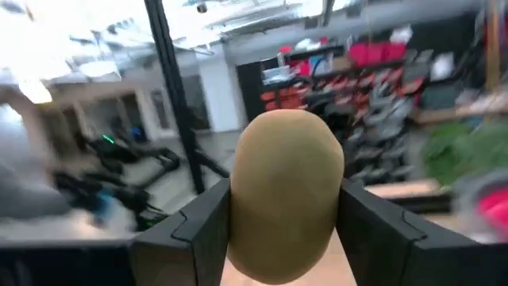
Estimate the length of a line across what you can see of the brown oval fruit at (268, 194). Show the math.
Actual size ≈ 3.7 cm
Edge pixels: (231, 188), (336, 205)
Size in pixels = √((336 - 231)² + (205 - 188)²) = 106 px
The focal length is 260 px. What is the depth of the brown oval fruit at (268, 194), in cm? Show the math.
Distance from the camera = focal length · actual size / size in pixels = 260 · 3.7 / 106 = 9.1 cm
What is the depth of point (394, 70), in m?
2.098
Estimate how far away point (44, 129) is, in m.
3.954
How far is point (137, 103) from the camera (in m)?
4.578
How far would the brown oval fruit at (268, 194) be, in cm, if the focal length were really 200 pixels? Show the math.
Distance from the camera = focal length · actual size / size in pixels = 200 · 3.7 / 106 = 7.0 cm
